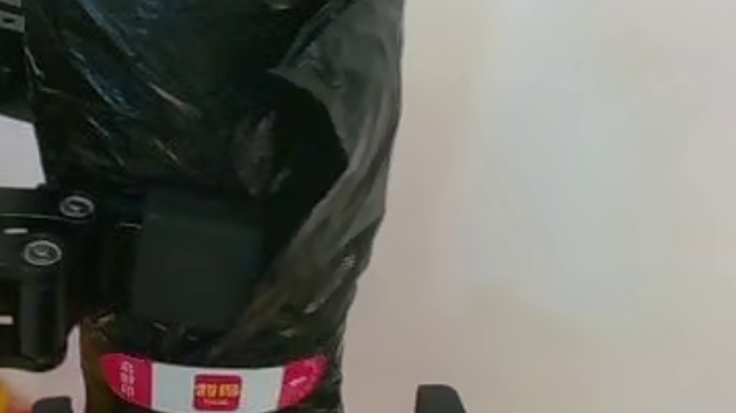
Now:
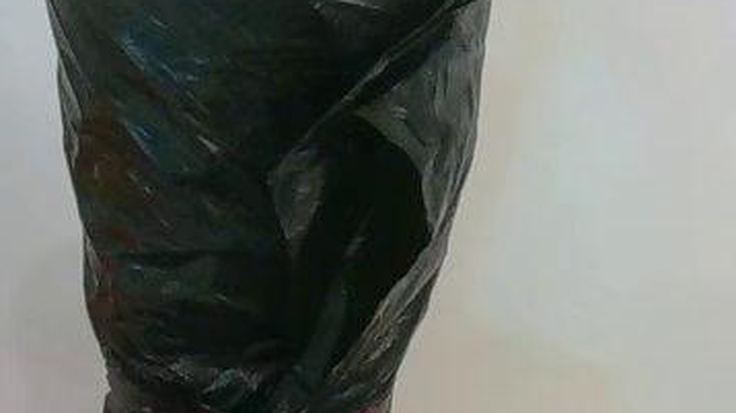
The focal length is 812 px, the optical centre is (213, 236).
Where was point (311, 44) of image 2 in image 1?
on the gripper
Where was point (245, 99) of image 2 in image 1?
on the gripper
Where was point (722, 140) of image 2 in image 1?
out of view
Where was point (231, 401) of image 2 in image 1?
on the gripper
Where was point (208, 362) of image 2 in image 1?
on the gripper
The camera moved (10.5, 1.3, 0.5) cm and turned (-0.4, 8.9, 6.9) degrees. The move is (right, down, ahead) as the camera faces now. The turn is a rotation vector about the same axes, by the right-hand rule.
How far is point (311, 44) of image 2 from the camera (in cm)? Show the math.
In image 1: it moves with the camera, so can't triangulate
Depth by eye ≈ 7.7 cm
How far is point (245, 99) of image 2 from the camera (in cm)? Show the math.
In image 1: it moves with the camera, so can't triangulate
Depth by eye ≈ 8.0 cm
